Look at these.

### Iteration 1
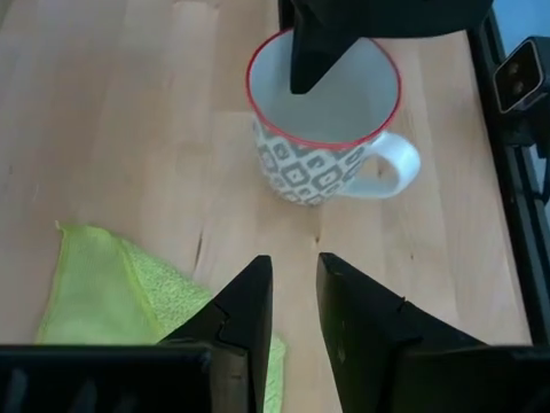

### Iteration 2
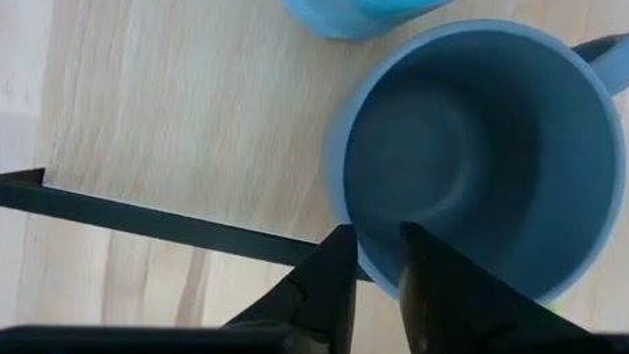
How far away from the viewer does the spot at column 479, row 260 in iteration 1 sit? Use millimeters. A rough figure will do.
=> 278 mm
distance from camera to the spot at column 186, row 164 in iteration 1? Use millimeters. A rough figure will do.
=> 298 mm
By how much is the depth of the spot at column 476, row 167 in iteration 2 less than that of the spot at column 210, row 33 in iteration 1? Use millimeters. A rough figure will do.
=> 161 mm
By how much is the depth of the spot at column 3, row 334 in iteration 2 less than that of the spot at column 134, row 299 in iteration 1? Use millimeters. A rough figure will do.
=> 212 mm
